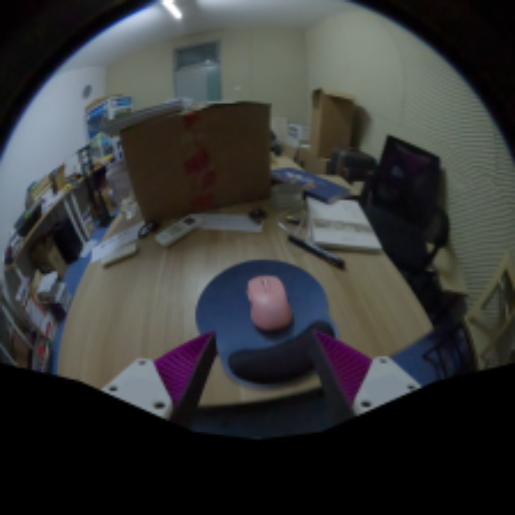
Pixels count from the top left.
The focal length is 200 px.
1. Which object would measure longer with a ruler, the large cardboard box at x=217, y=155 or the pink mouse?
The large cardboard box.
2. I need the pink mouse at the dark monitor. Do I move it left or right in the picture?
Right.
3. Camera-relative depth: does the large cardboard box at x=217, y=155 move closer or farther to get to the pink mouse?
Closer.
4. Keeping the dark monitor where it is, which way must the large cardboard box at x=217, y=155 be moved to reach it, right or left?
Right.
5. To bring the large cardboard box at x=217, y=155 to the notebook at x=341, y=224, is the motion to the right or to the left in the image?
Right.
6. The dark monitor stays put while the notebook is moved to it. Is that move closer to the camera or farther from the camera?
Farther.
